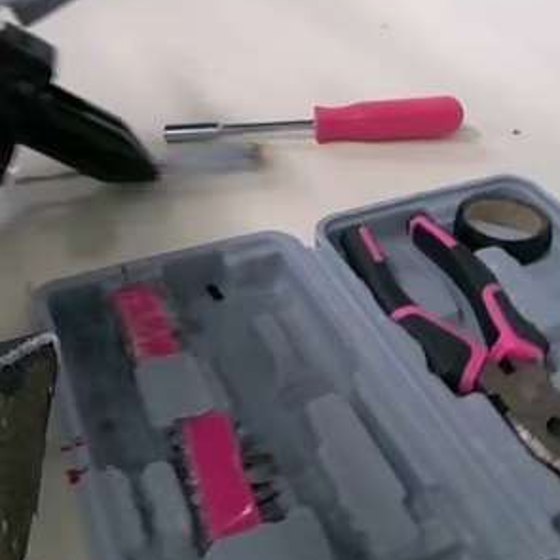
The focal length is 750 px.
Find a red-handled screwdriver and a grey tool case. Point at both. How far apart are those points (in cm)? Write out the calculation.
Red-handled screwdriver: pixel (429, 116), depth ≈ 40.8 cm
Grey tool case: pixel (422, 557), depth ≈ 22.2 cm
Difference across the image ≈ 18.9 cm
Depth difference = 40.8 − 22.2 = 18.6 cm
Total distance = √(difference across the image² + depth difference²) = √(18.9² + 18.6²) = 26.5 cm
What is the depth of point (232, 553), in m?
0.219
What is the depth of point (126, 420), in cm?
26.5
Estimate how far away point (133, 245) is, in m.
0.355
